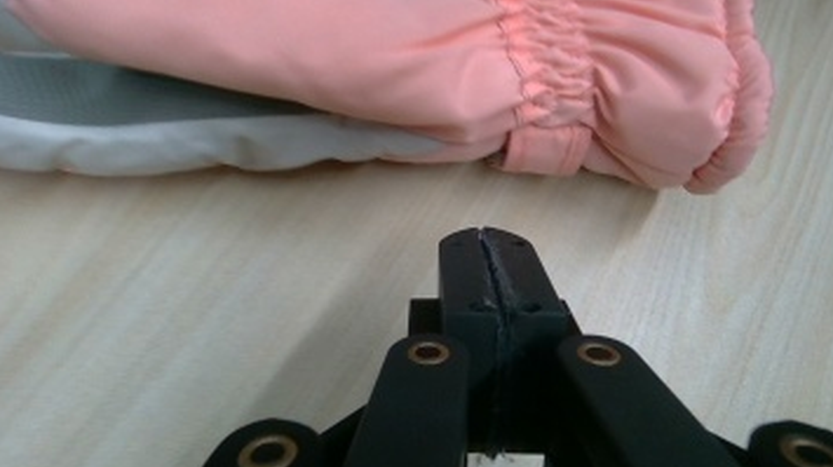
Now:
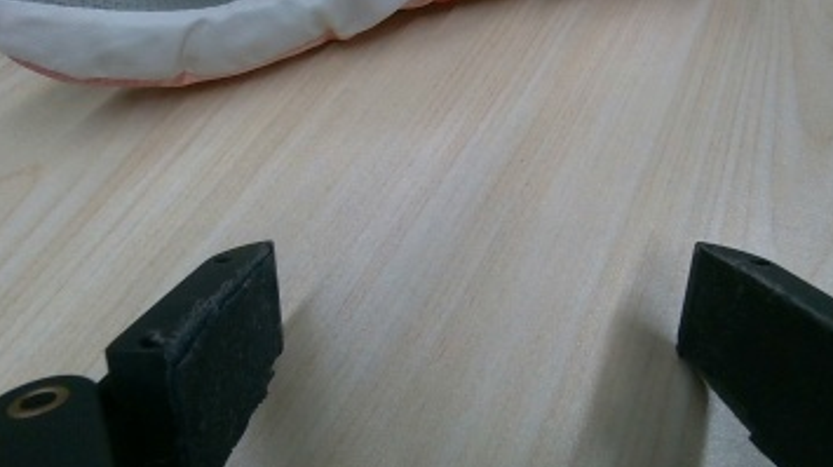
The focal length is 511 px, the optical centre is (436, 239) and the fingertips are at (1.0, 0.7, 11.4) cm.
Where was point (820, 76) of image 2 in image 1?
[727, 245]
